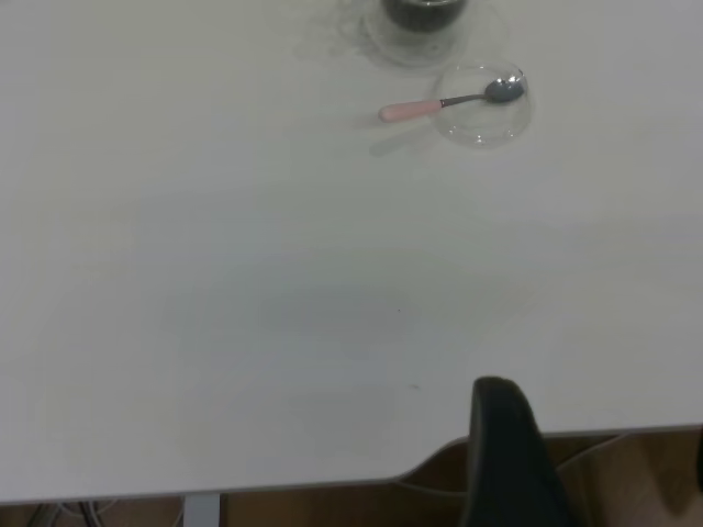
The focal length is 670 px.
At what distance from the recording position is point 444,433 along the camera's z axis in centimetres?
46.0

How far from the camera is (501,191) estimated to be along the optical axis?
538 mm

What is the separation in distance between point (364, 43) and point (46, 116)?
10.92 inches

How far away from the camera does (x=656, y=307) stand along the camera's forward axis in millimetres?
497

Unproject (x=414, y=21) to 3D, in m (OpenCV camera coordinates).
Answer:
(0.046, -0.207, 0.561)

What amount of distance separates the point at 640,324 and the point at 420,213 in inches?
7.15

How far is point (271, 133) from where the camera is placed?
56.2 centimetres

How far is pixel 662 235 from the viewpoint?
1.711 ft

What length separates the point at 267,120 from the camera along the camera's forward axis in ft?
1.86

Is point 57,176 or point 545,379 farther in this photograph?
point 57,176

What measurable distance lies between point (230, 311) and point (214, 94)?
0.20 m

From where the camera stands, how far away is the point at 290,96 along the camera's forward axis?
57.8 centimetres

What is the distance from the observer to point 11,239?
1.707ft

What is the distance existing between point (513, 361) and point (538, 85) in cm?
25.0

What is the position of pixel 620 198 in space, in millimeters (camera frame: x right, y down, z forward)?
(206, -58, 535)

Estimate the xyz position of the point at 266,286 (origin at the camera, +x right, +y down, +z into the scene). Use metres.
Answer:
(-0.070, 0.011, 0.505)

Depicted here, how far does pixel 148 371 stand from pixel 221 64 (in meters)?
0.28

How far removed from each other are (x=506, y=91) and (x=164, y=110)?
0.29 metres

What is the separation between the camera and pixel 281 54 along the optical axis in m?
0.60

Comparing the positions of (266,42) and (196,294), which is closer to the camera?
(196,294)

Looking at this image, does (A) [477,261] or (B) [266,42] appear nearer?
(A) [477,261]
